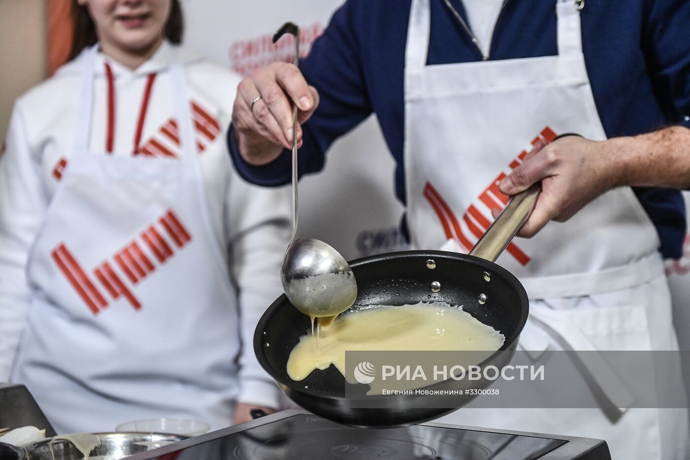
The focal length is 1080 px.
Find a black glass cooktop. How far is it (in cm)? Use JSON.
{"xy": [357, 442], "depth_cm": 113.9}
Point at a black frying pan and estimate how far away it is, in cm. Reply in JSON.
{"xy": [396, 292], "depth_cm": 121.5}
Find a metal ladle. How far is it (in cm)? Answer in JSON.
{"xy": [312, 256], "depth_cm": 115.1}
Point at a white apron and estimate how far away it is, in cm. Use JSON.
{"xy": [129, 290], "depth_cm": 197.0}
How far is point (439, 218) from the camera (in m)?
1.621
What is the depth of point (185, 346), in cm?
194.7
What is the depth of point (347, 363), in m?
1.101
